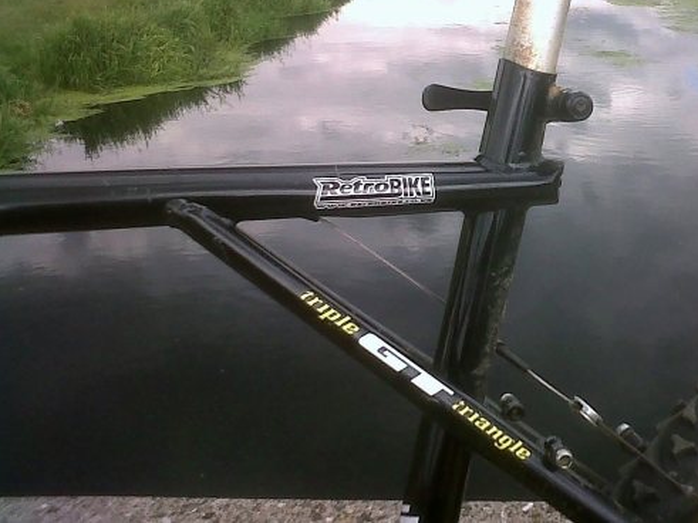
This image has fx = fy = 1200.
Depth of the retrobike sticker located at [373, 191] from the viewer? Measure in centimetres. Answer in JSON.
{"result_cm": 63.2}
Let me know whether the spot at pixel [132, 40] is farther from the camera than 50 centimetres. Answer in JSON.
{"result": true}
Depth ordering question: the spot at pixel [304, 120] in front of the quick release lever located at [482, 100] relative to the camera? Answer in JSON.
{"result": false}
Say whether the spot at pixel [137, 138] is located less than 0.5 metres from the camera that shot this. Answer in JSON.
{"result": false}
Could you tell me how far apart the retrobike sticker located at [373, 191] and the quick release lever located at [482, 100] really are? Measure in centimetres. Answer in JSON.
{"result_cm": 7.7}
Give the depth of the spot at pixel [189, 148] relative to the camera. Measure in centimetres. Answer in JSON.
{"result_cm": 92.6}
